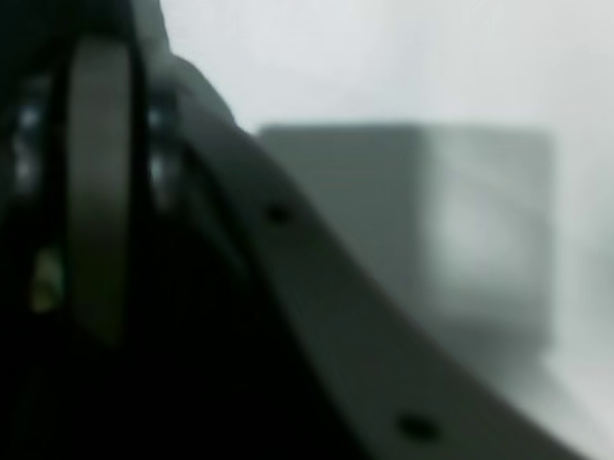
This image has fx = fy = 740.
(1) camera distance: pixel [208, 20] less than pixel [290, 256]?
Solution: nope
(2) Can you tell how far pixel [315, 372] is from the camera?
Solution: 6.7cm
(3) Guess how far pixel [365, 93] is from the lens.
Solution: 15.3cm
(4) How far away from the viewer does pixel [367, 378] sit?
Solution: 6.7cm
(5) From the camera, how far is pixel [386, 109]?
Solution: 15.4cm
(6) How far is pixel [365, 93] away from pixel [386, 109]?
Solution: 0.5cm
